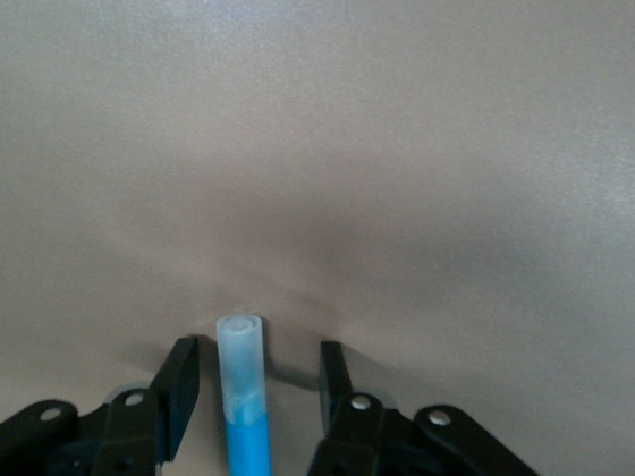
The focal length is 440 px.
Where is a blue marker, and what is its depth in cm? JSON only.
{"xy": [243, 408], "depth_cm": 15.0}
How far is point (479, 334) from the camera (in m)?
0.147
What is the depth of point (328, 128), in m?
0.139
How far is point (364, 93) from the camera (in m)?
0.136
